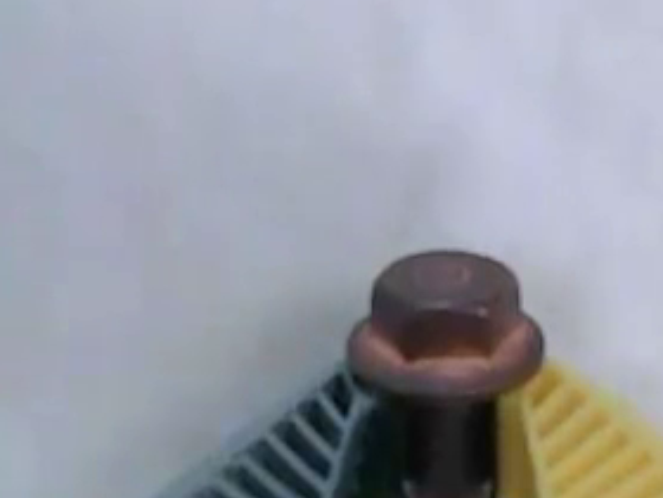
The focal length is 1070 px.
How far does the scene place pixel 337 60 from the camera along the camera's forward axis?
14.2 cm

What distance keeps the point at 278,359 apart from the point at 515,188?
0.04 metres

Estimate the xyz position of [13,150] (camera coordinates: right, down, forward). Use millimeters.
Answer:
(-42, -13, 150)

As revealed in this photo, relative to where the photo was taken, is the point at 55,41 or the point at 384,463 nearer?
the point at 384,463

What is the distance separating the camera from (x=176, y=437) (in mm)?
147

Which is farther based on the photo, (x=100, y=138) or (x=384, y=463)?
(x=100, y=138)

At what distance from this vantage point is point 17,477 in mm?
151

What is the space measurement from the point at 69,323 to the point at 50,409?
11mm

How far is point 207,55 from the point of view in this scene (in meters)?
0.14

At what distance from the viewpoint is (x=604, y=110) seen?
136 millimetres

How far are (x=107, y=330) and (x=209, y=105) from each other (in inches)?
1.29

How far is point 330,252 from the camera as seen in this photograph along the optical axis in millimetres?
143

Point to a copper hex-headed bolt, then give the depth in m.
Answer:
[443, 318], 0.109 m

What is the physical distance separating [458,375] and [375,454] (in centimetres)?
1.2

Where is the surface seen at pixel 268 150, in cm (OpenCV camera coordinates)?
(-0.8, -1.3, 14.4)

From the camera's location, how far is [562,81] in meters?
0.14

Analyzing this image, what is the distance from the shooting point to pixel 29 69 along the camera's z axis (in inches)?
5.88
